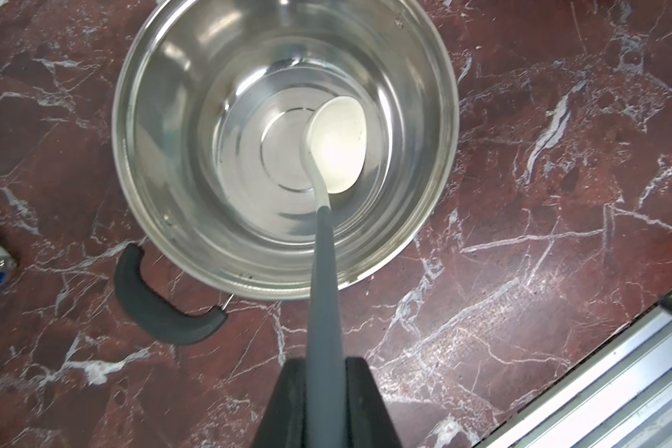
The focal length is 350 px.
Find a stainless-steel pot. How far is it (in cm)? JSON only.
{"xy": [291, 26], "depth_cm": 33.5}
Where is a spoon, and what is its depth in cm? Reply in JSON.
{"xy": [332, 148], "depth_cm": 29.7}
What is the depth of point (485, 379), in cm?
33.4
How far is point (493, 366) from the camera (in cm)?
33.5
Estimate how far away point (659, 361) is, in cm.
33.0
